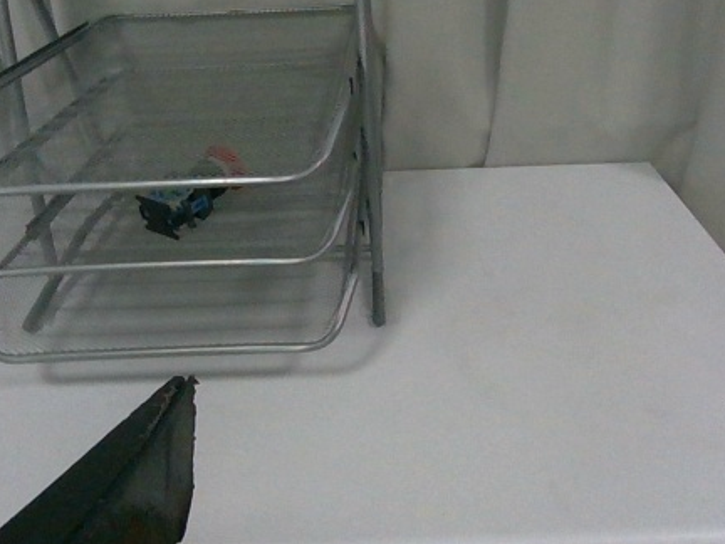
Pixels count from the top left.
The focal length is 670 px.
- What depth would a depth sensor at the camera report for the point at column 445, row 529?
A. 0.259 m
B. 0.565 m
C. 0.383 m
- C
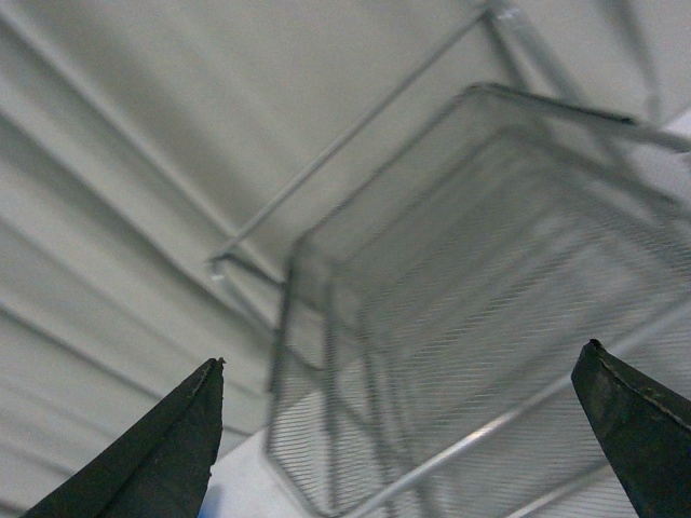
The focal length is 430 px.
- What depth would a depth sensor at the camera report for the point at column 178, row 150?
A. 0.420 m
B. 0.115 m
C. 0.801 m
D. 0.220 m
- A
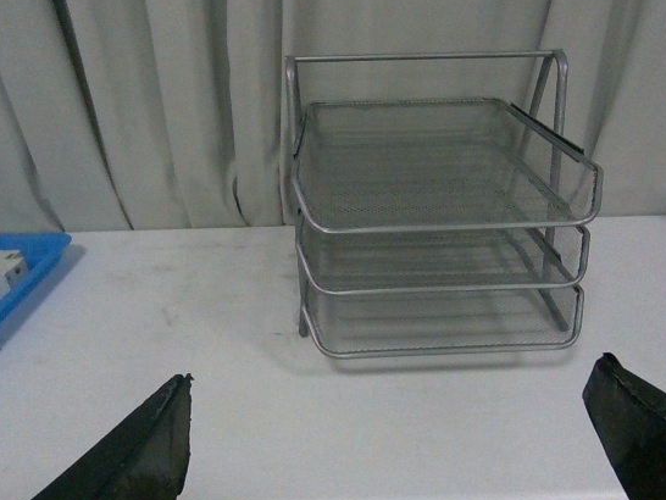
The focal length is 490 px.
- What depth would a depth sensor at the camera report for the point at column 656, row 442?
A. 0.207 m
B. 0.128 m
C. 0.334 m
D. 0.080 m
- D
